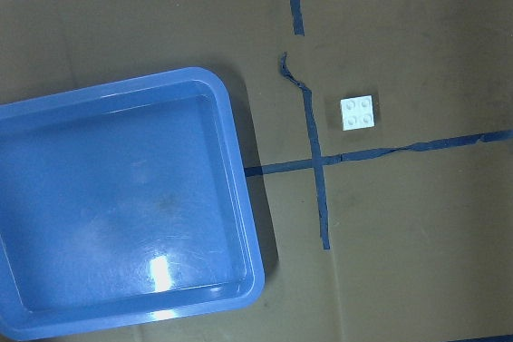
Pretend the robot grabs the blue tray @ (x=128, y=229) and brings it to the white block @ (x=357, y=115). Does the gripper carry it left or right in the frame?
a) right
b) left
a)
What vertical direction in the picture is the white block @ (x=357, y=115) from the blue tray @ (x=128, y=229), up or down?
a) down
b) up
b)
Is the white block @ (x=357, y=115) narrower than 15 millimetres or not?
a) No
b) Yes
a)
